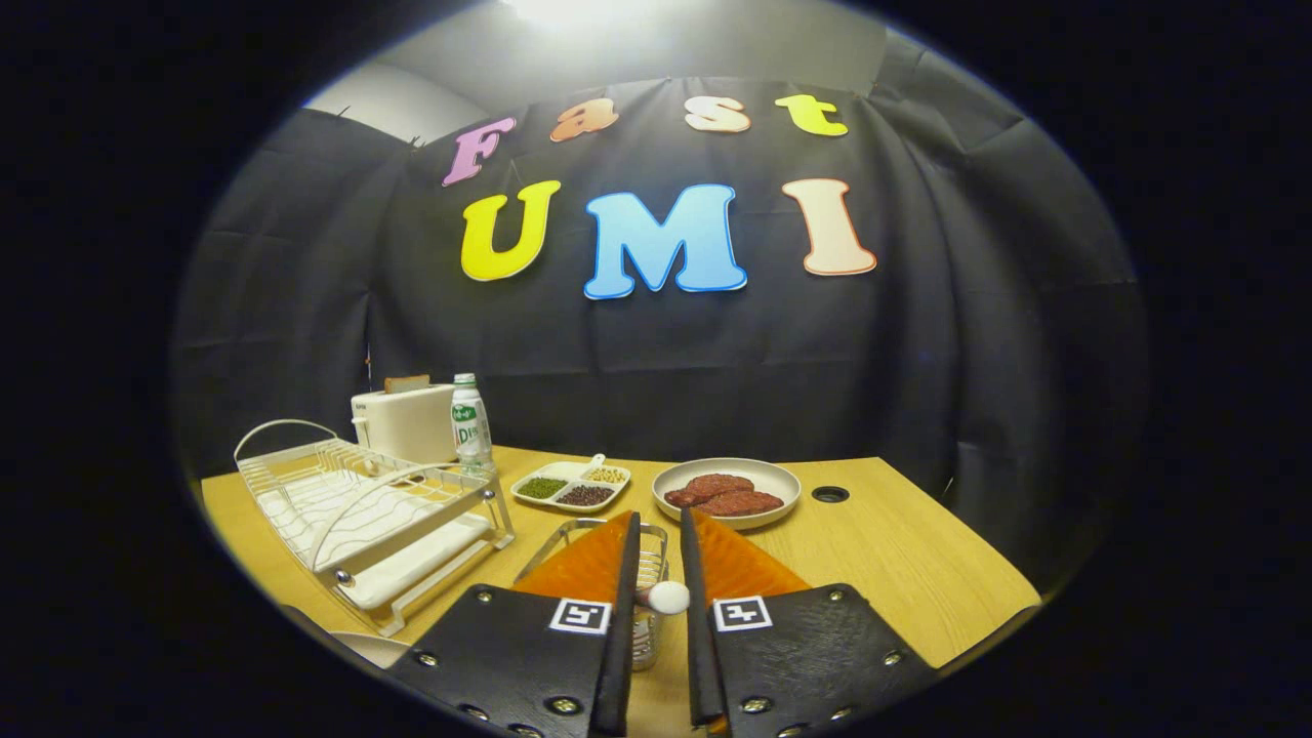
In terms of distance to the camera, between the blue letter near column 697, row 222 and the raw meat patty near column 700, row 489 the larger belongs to the blue letter.
